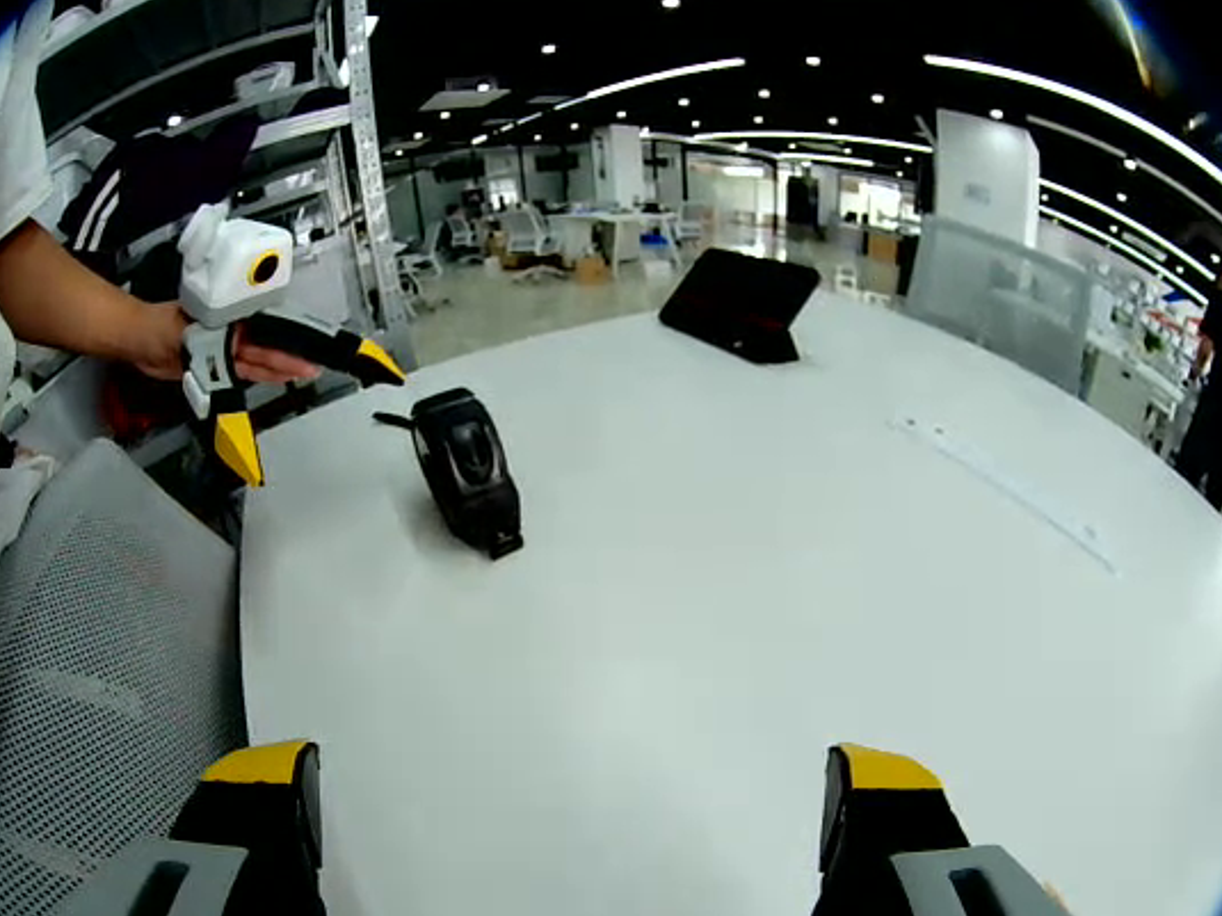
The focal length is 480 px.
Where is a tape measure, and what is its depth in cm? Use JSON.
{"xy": [469, 462], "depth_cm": 28.5}
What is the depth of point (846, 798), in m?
0.08
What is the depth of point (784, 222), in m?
4.74
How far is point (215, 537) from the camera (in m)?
0.32
